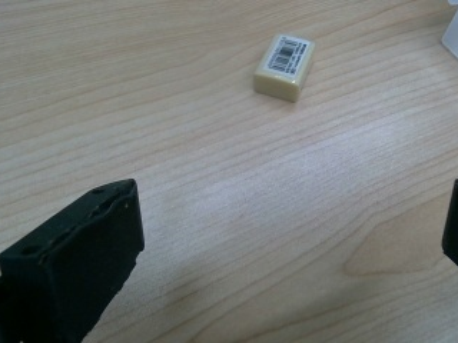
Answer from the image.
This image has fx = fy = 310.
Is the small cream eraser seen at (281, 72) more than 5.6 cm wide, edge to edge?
no
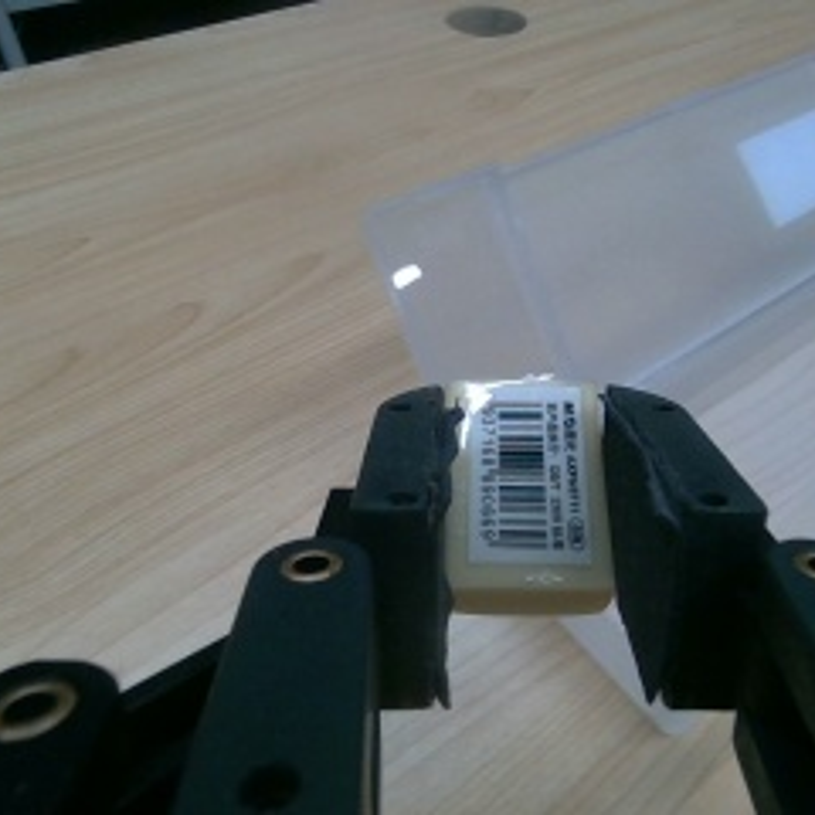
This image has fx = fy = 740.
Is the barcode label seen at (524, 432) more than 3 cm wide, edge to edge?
no
